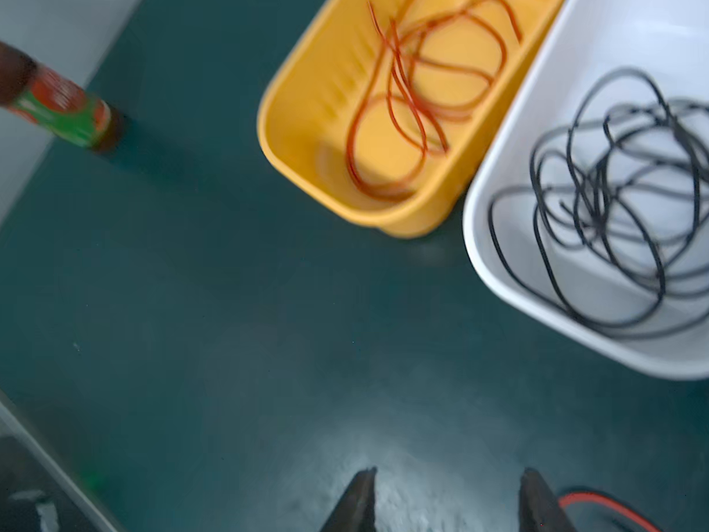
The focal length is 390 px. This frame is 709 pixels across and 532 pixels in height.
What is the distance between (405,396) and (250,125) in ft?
0.97

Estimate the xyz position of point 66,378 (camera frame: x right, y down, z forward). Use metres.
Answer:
(-0.263, 0.100, 0.447)

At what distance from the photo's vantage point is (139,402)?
0.40m

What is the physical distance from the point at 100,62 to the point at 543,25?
54.9cm

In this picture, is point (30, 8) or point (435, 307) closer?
point (435, 307)

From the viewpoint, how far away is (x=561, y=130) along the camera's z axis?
0.24 meters

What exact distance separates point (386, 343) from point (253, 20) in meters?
0.37

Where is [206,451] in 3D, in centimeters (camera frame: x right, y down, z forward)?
(-11.3, 14.0, 35.0)

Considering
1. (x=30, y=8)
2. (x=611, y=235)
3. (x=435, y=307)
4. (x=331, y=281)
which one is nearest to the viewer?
(x=611, y=235)

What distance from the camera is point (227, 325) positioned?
373 mm

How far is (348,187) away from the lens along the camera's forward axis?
34.1 cm

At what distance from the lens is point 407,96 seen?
13.17 inches

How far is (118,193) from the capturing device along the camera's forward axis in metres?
0.49

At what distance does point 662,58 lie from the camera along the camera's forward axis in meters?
0.24

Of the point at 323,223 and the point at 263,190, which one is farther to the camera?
the point at 263,190

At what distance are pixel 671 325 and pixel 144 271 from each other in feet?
1.49

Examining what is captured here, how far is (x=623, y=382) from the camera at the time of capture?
214 mm

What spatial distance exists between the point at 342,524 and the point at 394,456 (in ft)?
0.71

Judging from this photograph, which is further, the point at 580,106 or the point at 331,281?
the point at 331,281

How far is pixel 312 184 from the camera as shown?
29.3 cm

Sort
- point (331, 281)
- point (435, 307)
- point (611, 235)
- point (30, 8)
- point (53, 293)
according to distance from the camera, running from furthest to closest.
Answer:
1. point (30, 8)
2. point (53, 293)
3. point (331, 281)
4. point (435, 307)
5. point (611, 235)

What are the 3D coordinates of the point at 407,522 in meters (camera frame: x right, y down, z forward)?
(0.037, 0.161, 0.259)

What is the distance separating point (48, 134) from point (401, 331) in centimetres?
52.2
